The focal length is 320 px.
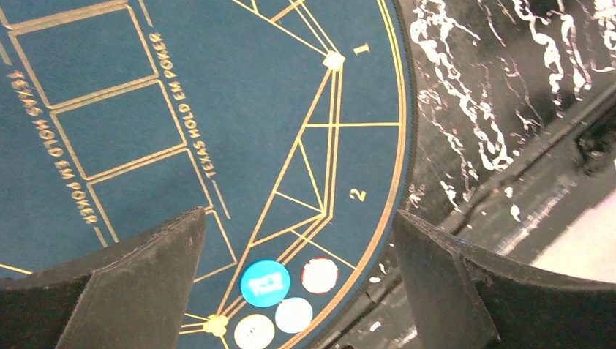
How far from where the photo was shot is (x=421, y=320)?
0.385 feet

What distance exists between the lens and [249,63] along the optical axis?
29.2cm

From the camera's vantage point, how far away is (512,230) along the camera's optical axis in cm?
42.9

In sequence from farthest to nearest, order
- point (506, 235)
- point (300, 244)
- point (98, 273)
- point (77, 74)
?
point (506, 235)
point (300, 244)
point (77, 74)
point (98, 273)

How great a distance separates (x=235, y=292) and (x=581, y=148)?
19.48 inches

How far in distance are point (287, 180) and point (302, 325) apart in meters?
0.162

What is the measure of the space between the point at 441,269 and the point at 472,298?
18 mm

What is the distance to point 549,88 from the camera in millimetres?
413

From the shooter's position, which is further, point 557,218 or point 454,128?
point 557,218

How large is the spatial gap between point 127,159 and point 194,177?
5.9 cm

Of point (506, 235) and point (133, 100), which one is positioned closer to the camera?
point (133, 100)

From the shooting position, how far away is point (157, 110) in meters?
0.274

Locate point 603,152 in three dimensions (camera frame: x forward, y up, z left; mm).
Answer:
(449, 31, -418)

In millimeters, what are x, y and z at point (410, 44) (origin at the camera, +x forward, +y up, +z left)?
(344, 140, -111)

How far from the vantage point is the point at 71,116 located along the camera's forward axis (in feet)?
0.837

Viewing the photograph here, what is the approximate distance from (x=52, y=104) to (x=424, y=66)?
14.10 inches

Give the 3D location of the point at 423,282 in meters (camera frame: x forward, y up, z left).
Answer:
(0.112, -0.038, -0.041)

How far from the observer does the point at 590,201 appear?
464 mm

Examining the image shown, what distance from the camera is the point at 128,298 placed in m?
0.083

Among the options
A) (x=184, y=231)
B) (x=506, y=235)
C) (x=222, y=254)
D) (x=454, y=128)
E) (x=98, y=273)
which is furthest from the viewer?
(x=506, y=235)

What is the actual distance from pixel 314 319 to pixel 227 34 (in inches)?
12.03

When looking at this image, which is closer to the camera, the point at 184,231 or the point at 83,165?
the point at 184,231

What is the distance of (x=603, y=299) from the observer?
4.6cm
